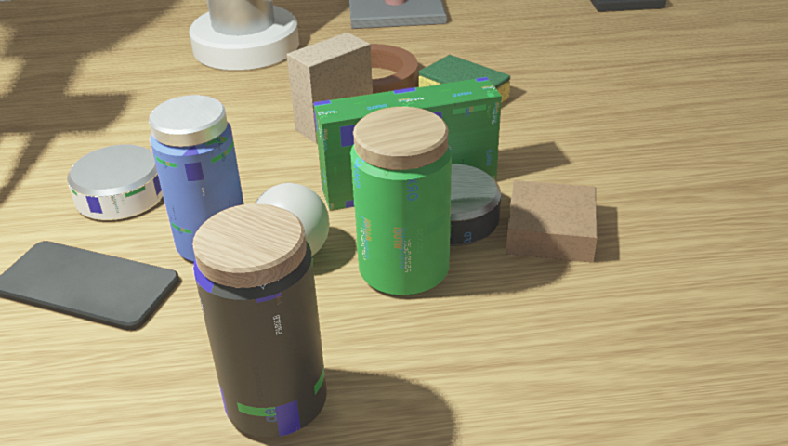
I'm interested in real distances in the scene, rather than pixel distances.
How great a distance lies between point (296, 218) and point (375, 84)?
0.435 m

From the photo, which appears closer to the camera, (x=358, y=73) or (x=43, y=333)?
(x=43, y=333)

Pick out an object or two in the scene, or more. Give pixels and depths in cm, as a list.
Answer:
- jar (402, 199): 59.4 cm

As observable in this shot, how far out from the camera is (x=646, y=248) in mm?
699

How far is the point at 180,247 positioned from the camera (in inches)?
27.13

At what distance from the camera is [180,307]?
0.654 metres

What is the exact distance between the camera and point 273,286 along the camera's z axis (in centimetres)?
47.1

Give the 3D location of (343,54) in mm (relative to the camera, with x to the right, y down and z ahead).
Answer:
(-51, -169, 816)

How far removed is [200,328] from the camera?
63.4 cm

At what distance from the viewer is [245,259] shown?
0.465 m

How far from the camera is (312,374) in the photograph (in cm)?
53.1

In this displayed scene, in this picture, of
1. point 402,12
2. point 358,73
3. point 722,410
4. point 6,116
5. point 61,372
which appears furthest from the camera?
point 402,12

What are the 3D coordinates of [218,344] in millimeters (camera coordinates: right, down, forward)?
(-107, 74, 500)

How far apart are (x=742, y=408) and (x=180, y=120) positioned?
1.501 ft

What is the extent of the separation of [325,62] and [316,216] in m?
0.210

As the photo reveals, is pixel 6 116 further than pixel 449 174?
Yes

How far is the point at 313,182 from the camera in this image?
79.2 centimetres

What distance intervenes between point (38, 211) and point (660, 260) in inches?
22.20
